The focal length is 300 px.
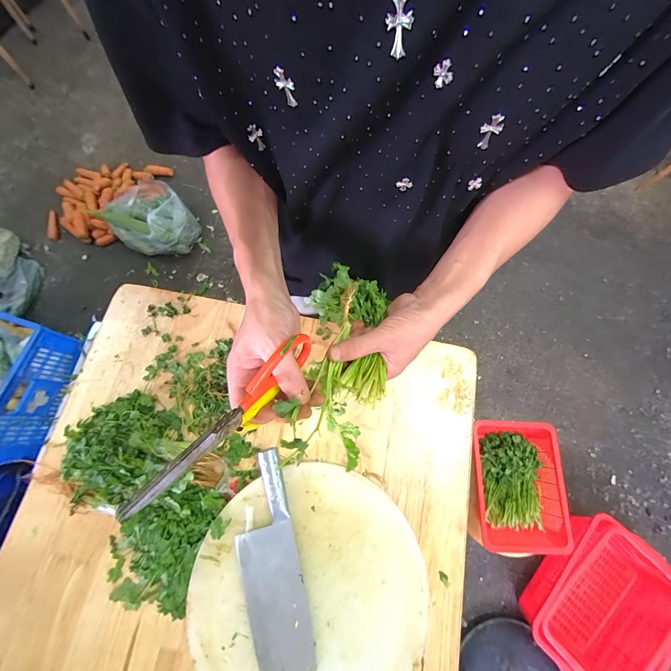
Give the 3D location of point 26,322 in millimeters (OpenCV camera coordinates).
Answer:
(-1243, -52, 1186)

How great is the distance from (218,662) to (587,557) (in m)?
1.245

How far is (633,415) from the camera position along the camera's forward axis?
1.340m

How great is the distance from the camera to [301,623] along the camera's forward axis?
443 millimetres

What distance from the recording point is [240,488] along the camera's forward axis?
0.522 meters

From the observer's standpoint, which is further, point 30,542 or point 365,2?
point 30,542

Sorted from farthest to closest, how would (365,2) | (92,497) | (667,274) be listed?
(667,274), (92,497), (365,2)

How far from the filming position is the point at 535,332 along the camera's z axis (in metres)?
1.434

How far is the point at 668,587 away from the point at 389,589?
50.93 inches

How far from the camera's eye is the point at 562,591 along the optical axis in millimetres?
986

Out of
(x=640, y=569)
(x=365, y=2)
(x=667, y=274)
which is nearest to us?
(x=365, y=2)

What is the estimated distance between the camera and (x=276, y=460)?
1.604 ft

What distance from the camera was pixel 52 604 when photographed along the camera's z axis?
477 millimetres

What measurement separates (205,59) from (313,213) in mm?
161

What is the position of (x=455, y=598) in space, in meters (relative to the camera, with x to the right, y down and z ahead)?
(0.202, 0.442, 0.496)

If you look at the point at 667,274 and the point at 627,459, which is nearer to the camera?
the point at 627,459

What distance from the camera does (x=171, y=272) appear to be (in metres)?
1.449

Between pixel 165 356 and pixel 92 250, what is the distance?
4.385 feet

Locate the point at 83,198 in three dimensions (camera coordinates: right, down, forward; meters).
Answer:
(-1.235, -0.673, 1.449)

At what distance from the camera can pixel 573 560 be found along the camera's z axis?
3.354 feet

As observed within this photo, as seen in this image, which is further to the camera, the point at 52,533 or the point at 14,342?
the point at 14,342

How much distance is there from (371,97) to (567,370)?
162.3 centimetres

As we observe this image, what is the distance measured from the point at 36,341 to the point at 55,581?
81.7cm
